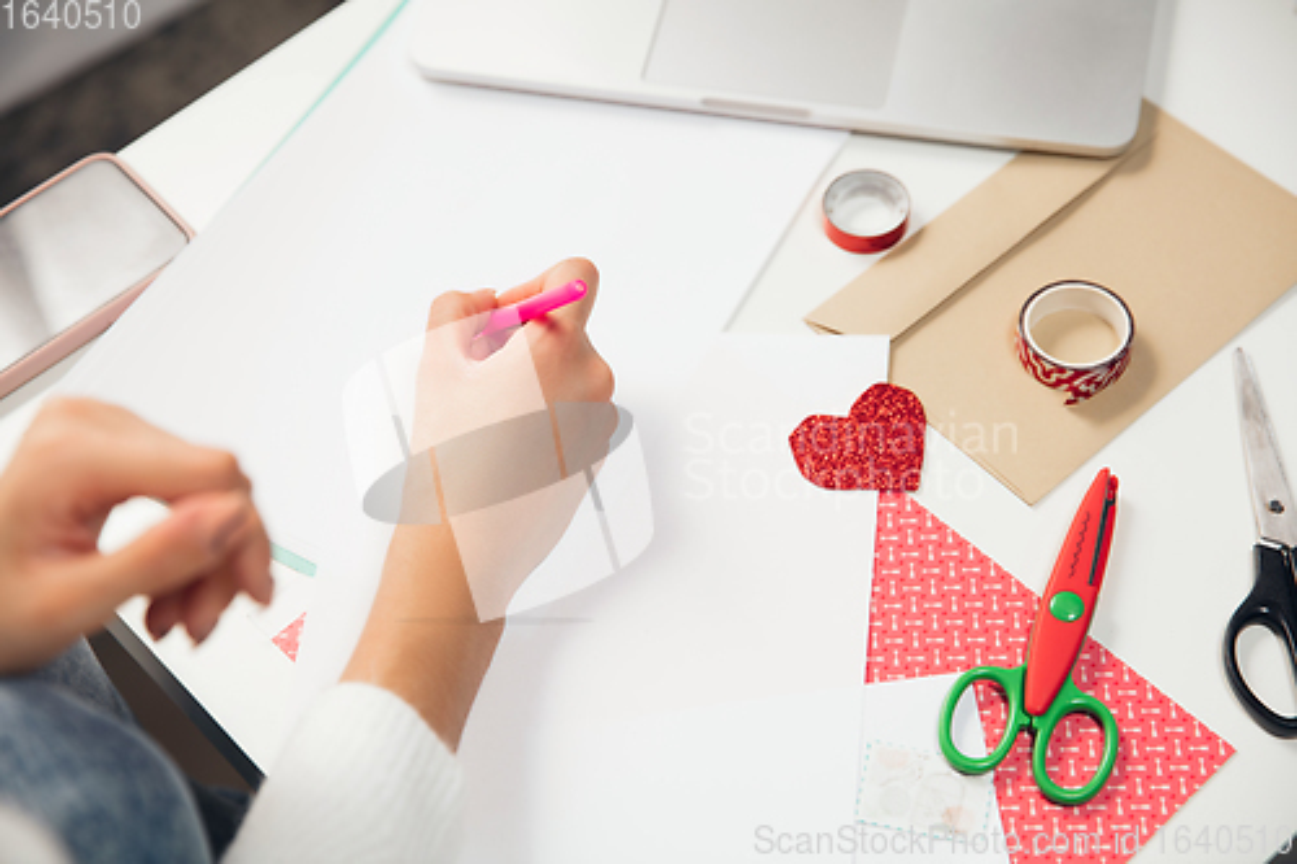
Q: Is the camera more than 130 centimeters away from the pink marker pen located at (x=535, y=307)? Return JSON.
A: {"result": false}
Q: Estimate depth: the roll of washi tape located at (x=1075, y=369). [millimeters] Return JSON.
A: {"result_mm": 541}
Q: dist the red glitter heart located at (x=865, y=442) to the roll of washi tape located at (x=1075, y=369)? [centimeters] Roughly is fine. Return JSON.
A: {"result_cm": 9}
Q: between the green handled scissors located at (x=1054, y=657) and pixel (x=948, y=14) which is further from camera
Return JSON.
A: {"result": "pixel (x=948, y=14)"}
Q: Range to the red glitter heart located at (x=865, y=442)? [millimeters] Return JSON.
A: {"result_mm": 564}
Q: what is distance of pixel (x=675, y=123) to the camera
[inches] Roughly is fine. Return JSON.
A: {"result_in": 25}
